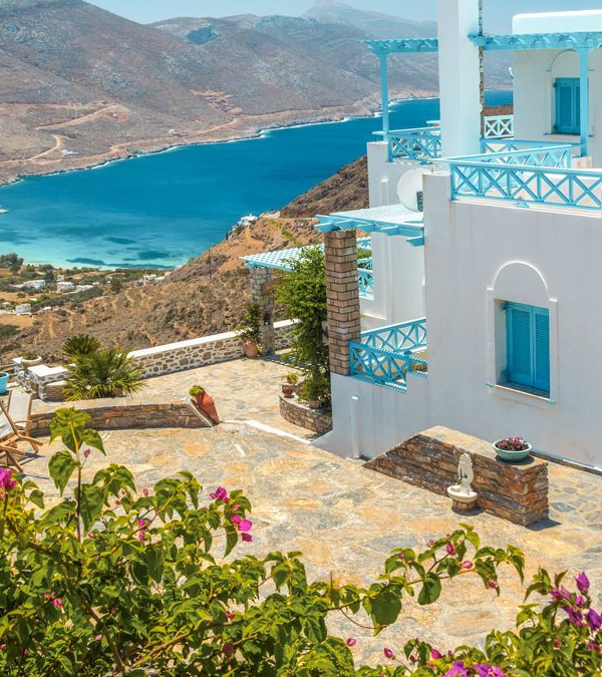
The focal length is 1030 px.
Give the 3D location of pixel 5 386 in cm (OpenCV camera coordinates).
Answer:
(-477, 77, 1676)

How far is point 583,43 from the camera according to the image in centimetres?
1512

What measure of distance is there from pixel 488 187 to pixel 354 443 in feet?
15.5

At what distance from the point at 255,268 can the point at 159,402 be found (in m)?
6.38

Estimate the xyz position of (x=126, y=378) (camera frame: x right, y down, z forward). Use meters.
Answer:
(-2.65, 0.60, 15.75)

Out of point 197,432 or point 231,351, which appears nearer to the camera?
point 197,432

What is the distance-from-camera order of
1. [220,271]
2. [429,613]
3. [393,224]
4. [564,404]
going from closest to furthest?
1. [429,613]
2. [564,404]
3. [393,224]
4. [220,271]

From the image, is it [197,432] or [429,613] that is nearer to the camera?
[429,613]

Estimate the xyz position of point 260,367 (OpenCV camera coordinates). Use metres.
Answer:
(-0.76, 0.53, 19.25)

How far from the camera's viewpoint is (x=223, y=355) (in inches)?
776

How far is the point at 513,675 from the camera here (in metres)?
4.16

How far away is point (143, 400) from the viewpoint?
13.6 m

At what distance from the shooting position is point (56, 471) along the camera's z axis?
4.69m

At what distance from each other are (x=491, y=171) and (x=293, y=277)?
515 centimetres

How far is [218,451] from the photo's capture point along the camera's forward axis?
12.5 m

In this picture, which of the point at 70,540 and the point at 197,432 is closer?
the point at 70,540

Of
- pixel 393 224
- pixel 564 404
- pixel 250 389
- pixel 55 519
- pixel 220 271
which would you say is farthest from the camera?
pixel 220 271

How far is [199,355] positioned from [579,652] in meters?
15.3

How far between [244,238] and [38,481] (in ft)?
150

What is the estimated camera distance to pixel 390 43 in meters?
19.5

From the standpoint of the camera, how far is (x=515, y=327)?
1250cm

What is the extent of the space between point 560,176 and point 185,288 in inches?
1393

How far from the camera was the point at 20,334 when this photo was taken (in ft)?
165
